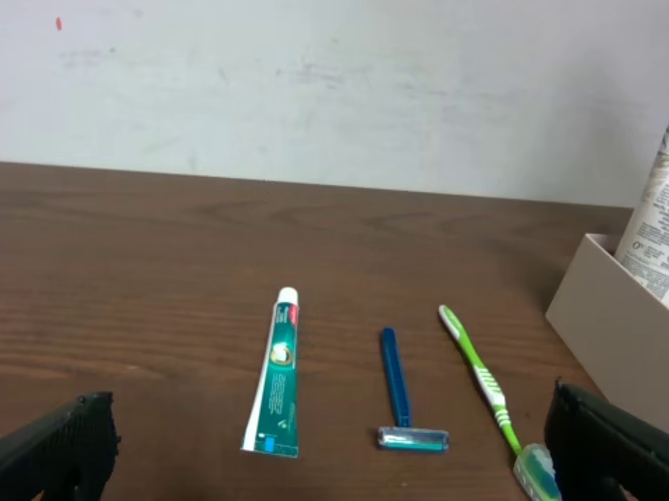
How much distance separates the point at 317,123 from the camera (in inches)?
22.60

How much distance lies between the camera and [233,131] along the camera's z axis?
0.566 meters

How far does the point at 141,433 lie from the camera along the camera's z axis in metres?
0.267

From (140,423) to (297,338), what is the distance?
0.130 metres

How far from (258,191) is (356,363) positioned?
30.8 cm

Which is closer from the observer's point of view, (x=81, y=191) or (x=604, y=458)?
(x=604, y=458)

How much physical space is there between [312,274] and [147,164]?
0.293m

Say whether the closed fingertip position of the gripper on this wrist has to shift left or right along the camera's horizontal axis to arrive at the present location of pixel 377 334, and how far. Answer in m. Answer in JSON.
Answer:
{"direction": "right", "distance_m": 0.038}

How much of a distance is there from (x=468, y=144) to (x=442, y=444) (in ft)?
1.454

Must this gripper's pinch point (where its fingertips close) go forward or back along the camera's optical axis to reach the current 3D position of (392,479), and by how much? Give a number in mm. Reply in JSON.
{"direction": "forward", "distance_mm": 172}

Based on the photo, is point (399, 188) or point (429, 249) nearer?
point (429, 249)

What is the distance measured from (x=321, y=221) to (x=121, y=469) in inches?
13.43

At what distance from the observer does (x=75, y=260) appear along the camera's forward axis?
15.87 inches

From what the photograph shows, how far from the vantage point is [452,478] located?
0.894ft

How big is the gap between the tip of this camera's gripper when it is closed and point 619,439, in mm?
54

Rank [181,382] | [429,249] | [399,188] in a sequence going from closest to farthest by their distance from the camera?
[181,382], [429,249], [399,188]

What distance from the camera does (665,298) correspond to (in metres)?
0.334

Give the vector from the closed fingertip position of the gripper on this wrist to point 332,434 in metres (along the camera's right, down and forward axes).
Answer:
(0.002, 0.084, 0.192)

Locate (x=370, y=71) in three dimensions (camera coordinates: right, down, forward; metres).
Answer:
(0.042, -0.216, 0.548)

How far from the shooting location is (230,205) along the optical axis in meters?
0.535

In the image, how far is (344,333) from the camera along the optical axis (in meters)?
0.372

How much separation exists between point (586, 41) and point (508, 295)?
1.142 feet

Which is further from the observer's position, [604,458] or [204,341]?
[204,341]

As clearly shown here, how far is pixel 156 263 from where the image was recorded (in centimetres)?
41.6

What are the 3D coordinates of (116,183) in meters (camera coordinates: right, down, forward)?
(-0.267, -0.083, 0.544)

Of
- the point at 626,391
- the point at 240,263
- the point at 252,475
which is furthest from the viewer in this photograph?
the point at 240,263

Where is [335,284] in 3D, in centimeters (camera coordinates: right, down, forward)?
(0.0, 3.2, 42.8)
